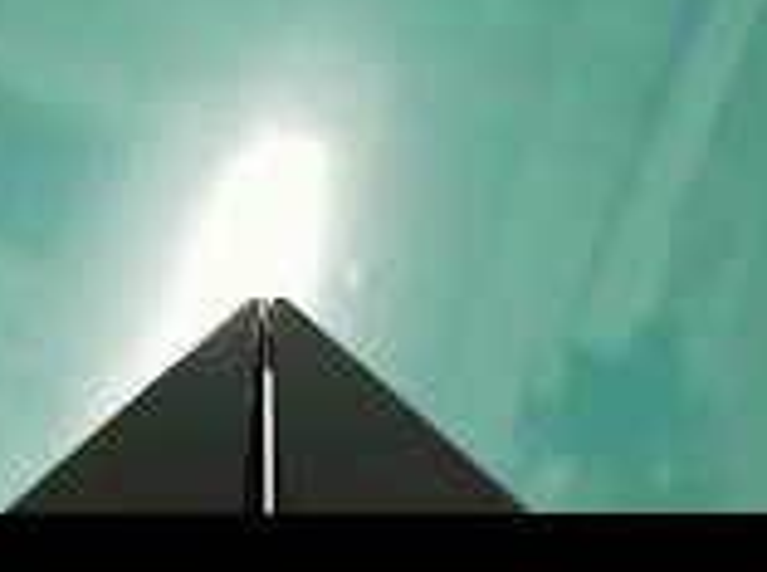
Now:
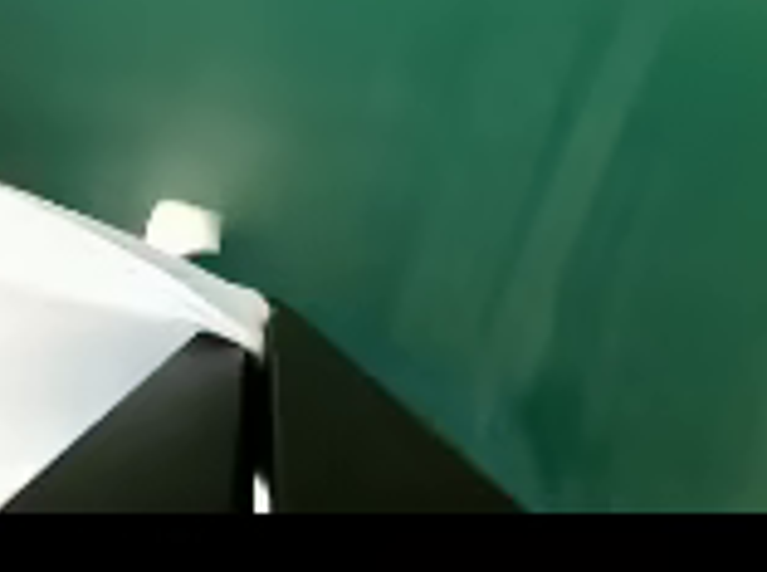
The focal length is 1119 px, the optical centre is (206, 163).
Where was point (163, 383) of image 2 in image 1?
on the gripper
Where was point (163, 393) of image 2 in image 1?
on the gripper
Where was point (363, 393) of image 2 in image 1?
on the gripper
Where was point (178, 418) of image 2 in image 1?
on the gripper
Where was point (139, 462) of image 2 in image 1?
on the gripper
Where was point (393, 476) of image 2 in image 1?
on the gripper
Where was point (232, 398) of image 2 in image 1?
on the gripper
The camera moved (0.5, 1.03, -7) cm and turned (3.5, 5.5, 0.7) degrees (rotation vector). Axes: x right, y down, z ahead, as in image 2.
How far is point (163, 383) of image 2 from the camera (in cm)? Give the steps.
Same point in image 1: it moves with the camera, so can't triangulate
Depth by eye ≈ 13.3 cm
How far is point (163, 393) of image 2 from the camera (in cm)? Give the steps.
Same point in image 1: it moves with the camera, so can't triangulate
Depth by eye ≈ 13.0 cm
